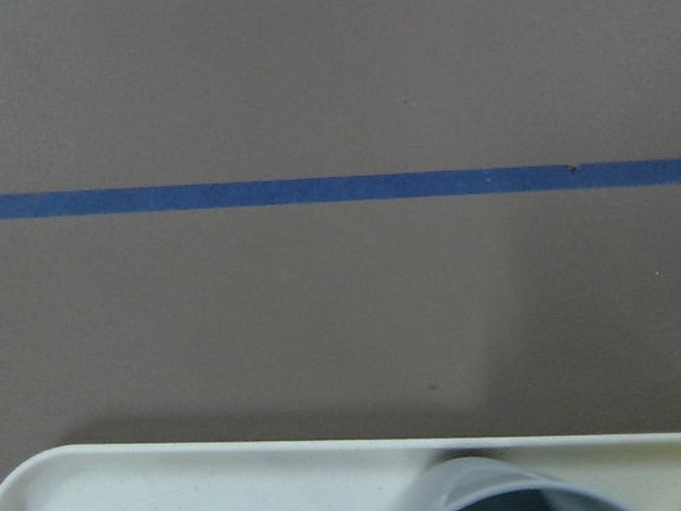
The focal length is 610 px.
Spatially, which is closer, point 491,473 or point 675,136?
point 491,473

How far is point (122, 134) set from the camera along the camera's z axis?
0.25 m

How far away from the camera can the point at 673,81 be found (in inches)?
9.56

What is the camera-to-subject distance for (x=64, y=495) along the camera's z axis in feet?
0.74

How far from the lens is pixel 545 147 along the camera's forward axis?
241mm

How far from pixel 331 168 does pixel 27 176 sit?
0.12 meters

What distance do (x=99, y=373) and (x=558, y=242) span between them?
0.18 meters

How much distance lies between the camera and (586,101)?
0.796ft

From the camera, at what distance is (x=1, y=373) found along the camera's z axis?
0.23 m

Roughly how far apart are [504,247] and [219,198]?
0.369ft

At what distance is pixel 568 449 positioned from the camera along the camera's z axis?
0.22 meters

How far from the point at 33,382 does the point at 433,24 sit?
21.1 centimetres

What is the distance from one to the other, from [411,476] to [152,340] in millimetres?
110

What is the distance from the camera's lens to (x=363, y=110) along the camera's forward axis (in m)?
0.24

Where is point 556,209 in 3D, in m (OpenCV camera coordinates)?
(0.083, -0.018, 0.237)

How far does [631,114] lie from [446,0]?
0.283 feet

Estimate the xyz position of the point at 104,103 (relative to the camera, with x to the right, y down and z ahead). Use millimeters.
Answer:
(-96, -62, 249)

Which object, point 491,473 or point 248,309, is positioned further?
point 248,309

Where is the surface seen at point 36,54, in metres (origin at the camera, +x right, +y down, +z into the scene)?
(-0.125, -0.083, 0.253)

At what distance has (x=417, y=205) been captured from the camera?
0.785 feet

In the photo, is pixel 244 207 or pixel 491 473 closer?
pixel 491 473
